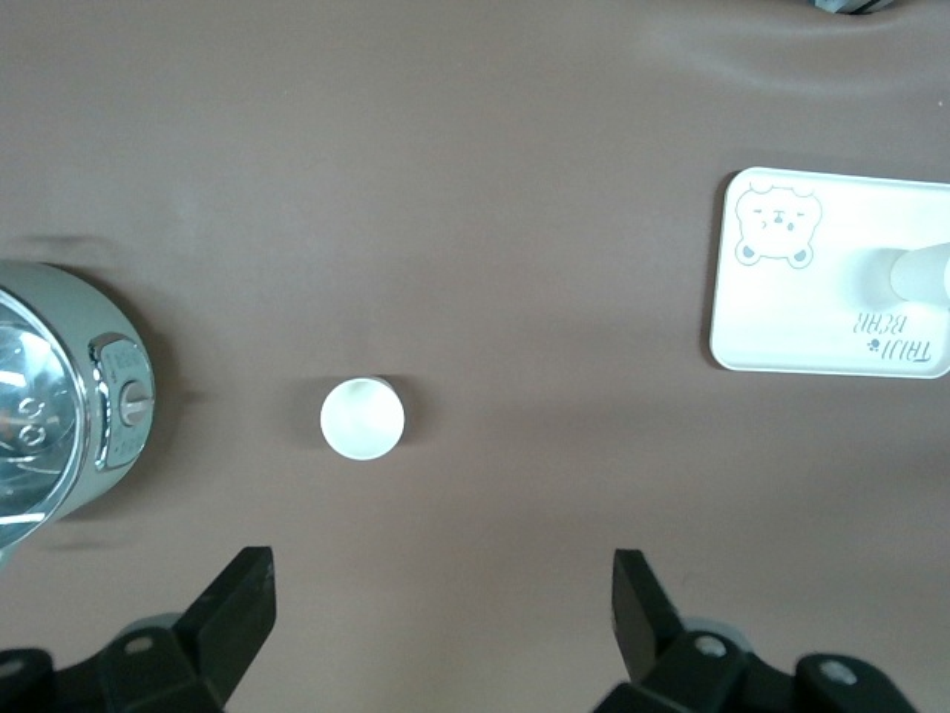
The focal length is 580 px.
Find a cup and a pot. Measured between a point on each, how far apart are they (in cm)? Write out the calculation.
Cup: pixel (361, 419), depth ≈ 53.9 cm
Pot: pixel (60, 409), depth ≈ 51.8 cm
Difference across the image ≈ 27.0 cm
Depth difference = 53.9 − 51.8 = 2.1 cm
Distance = √(difference across the image² + depth difference²) = √(27.0² + 2.1²) = 27.1 cm
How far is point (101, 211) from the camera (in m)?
0.566
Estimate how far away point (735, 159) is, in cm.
62.4
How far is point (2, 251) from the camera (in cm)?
56.1
